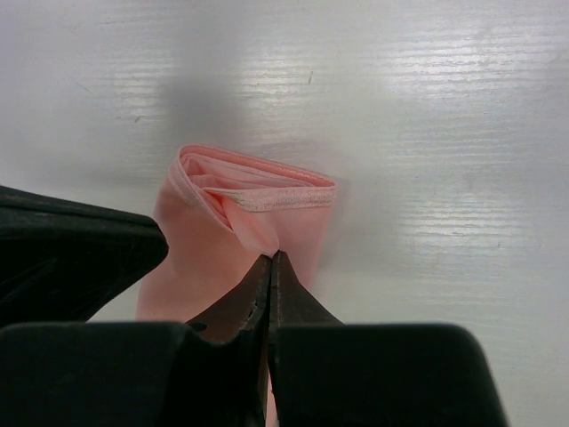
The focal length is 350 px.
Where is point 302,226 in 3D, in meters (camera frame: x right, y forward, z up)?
(0.007, 0.154, -0.004)

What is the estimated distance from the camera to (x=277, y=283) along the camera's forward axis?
4.24 inches

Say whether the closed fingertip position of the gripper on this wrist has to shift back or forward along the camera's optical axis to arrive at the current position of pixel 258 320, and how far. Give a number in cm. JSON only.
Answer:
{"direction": "back", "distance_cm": 6.9}

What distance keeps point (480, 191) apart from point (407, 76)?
6.0 cm

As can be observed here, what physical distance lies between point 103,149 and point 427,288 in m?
0.179

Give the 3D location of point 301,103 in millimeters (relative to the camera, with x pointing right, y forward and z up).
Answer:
(7, 157, 50)

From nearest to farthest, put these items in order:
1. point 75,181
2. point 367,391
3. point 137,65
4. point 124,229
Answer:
point 367,391
point 124,229
point 137,65
point 75,181

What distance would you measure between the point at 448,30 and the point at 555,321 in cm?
14.3

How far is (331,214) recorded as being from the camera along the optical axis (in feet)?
0.558

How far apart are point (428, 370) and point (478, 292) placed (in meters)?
0.162

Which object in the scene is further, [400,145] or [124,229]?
[400,145]

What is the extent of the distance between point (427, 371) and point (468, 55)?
0.148 m

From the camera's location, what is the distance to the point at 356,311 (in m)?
0.184

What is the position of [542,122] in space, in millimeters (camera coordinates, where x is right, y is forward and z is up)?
(105, 143, 38)

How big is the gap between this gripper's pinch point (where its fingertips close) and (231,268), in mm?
30

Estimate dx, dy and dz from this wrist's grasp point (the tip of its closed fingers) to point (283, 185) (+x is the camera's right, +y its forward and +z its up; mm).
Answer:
(4, 9, 33)

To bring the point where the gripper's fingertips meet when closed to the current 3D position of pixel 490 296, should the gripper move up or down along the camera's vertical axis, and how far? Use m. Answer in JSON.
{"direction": "down", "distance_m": 0.020}

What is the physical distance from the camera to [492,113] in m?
0.145

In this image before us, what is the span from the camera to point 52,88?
175mm

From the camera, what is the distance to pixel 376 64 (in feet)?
0.482

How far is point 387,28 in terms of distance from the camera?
142 millimetres

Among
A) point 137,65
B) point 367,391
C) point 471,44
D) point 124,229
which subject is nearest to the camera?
point 367,391

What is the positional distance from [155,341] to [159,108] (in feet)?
0.518

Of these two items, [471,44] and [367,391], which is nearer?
[367,391]

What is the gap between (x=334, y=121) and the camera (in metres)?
0.157

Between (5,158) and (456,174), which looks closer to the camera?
(456,174)

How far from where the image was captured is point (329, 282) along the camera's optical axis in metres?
0.182
